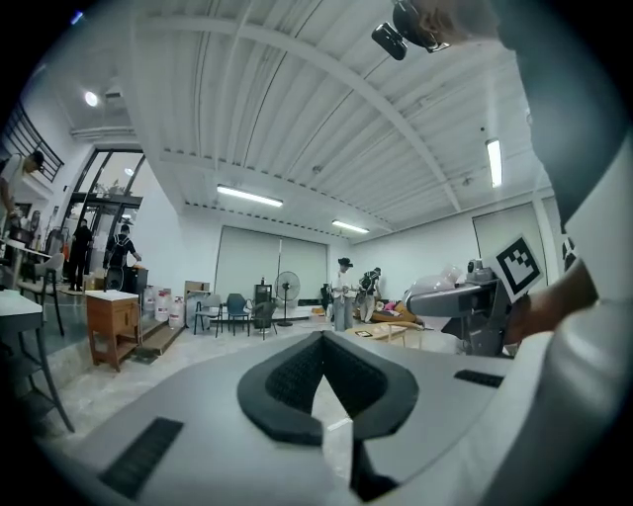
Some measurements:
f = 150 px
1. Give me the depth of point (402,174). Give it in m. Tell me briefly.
Looks like 2.13 m.
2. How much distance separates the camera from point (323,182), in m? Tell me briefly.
About 2.50 m from the camera.
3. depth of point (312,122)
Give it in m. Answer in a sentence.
It's 1.41 m away.
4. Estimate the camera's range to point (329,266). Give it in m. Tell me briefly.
5.02 m.
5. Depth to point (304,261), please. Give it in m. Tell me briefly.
Somewhere near 4.70 m.
